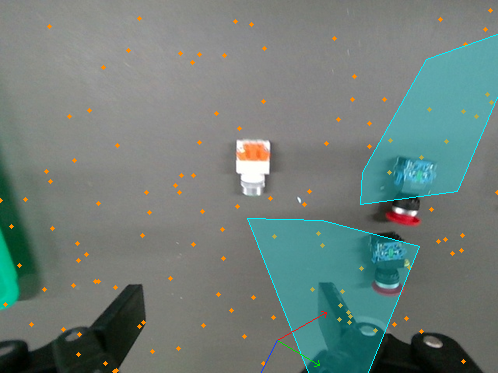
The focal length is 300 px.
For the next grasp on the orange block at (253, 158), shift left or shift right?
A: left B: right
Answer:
B: right
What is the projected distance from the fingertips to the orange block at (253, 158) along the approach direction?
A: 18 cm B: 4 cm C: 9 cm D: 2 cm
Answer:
A: 18 cm
